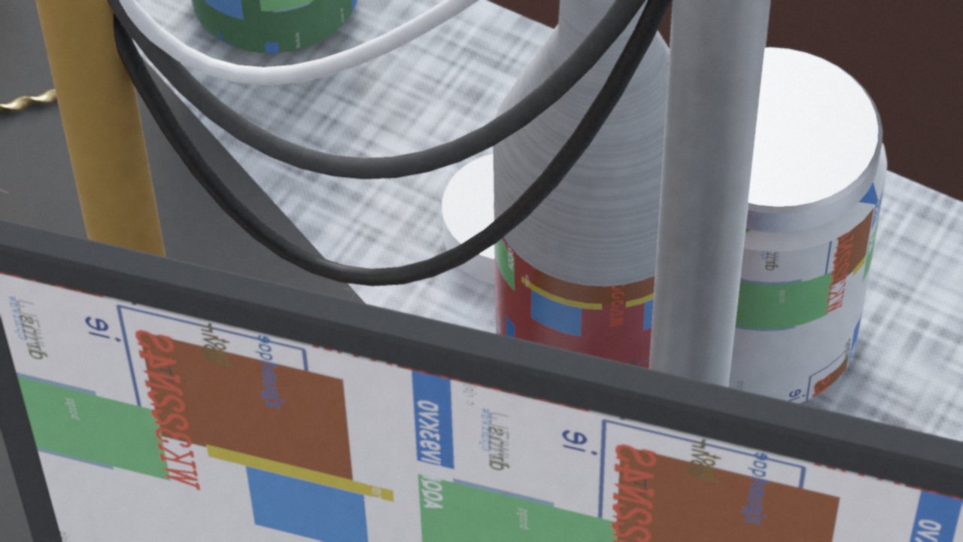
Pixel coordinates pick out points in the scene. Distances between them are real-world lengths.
A straight line from pixel x=593, y=77 to pixel x=915, y=404 would be 0.273 meters long.
Of pixel x=302, y=92 and pixel x=894, y=154, the one farther from the camera is pixel x=894, y=154.
In camera coordinates, pixel x=836, y=226 has a depth of 0.954 meters.
From the viewpoint, pixel x=791, y=57 is farther than pixel x=593, y=77 by approximately 0.145 meters.
Judging by eye, pixel x=595, y=191 is 0.858 meters from the camera.
Along the camera's viewing axis, pixel x=915, y=404 is 1.042 meters out.
